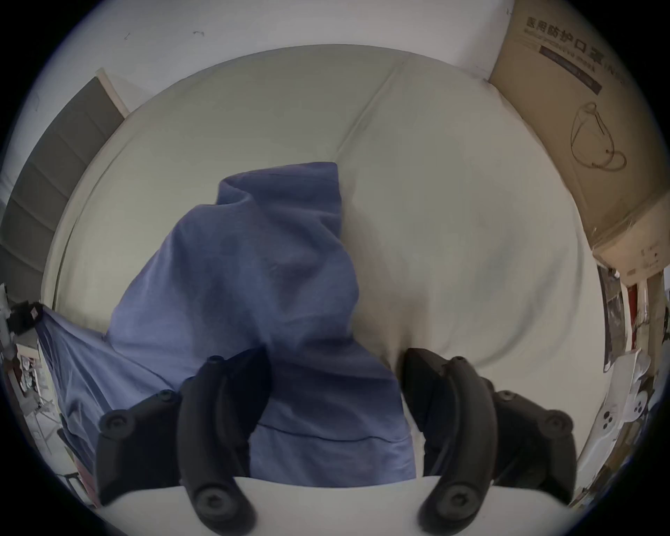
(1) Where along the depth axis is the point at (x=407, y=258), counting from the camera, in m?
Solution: Looks like 0.108 meters.
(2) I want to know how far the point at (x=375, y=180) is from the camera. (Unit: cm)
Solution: The camera is 12.5 centimeters from the point at (x=375, y=180).
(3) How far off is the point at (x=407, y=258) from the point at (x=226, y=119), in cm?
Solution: Roughly 24.1 centimeters in a straight line.
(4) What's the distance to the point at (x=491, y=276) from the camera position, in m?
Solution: 0.104 meters from the camera.
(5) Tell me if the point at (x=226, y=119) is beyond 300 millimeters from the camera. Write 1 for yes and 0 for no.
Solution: 0
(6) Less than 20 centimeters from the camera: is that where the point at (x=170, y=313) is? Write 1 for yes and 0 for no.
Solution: 1
